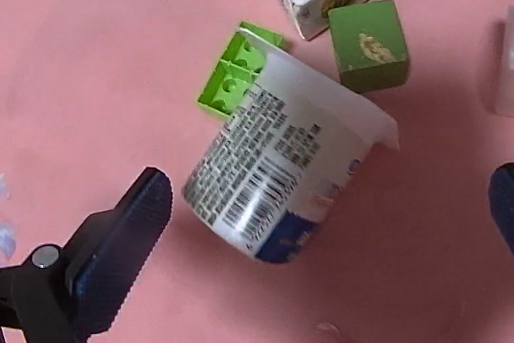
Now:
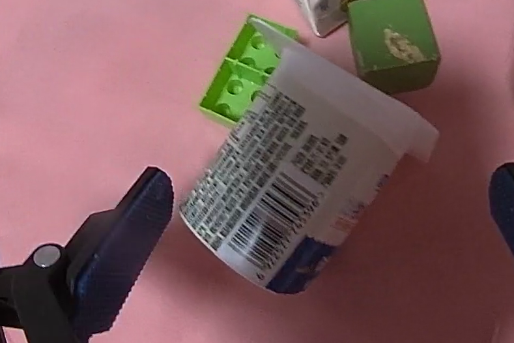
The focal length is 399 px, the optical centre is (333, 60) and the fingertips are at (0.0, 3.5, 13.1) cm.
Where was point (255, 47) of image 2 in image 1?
[247, 50]
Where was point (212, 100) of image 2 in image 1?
[208, 97]
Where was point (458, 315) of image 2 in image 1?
[428, 291]
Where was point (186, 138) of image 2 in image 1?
[185, 131]
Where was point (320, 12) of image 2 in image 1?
[302, 19]
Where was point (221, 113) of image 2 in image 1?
[217, 108]
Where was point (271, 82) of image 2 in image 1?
[257, 81]
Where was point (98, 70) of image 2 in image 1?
[107, 71]
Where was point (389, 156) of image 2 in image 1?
[359, 144]
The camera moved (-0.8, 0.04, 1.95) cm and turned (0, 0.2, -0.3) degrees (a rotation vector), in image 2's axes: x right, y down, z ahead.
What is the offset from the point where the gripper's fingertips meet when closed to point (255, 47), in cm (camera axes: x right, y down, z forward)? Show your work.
In image 1: (247, 50)
Lens distortion: small
Corrected for the turn = (247, 50) rotated by (0, -0.2, 0.3) degrees = (246, 50)
Disparity in x = 246 - 255 = -9 px, too small to triangulate
Depth ≈ 15.1 cm
Right of the camera = (x - centre x) × depth / focal length = (255 - 333) × 15.1 / 399 = -3.0 cm
Down from the camera = (y - centre y) × depth / focal length = (47 - 60) × 15.1 / 399 = -0.5 cm
Offset = (right, down, depth) - fingertips = (-3.0, -0.5, 15.1) - (0.0, 3.5, 13.1) = (-3.0, -4.0, 2.0) cm
Would closing now pinch that exact spot? no
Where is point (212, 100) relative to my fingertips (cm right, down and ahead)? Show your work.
In image 1: (208, 97)
Lens distortion: small
Corrected for the turn = (208, 97) rotated by (0, -0.2, 0.3) degrees = (206, 96)
Disparity in x = 206 - 212 = -6 px, too small to triangulate
Depth ≈ 13.9 cm
Right of the camera ≈ -4.4 cm
Down from the camera ≈ 1.4 cm
Offset = (right, down, depth) - fingertips = (-4.4, 1.4, 13.9) - (0.0, 3.5, 13.1) = (-4.4, -2.1, 0.8) cm
Would closing now pinch that exact spot? maybe
